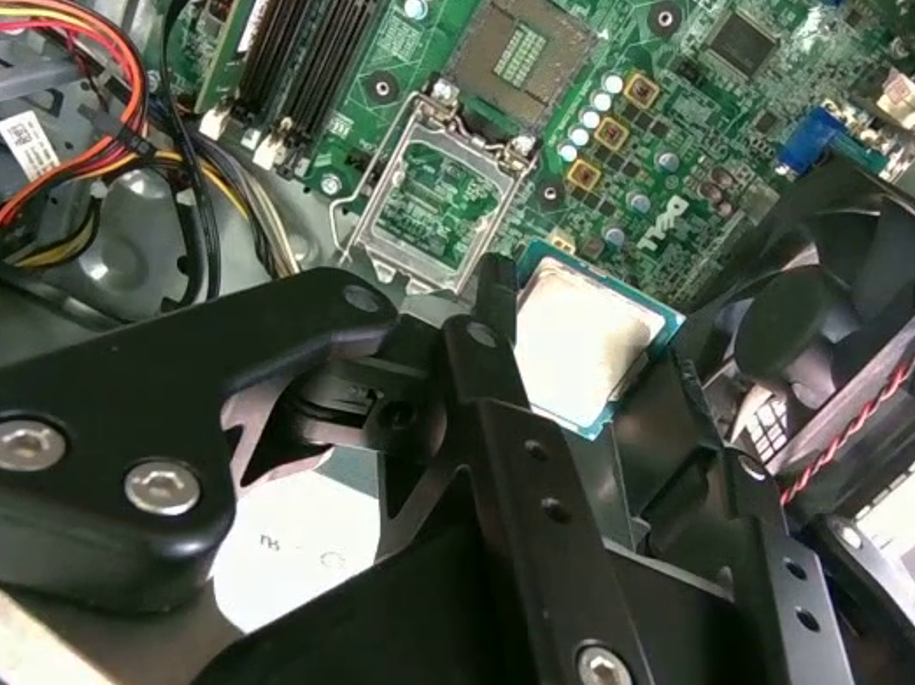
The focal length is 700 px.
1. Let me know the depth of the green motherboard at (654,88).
253 mm
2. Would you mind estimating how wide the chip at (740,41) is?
21 mm
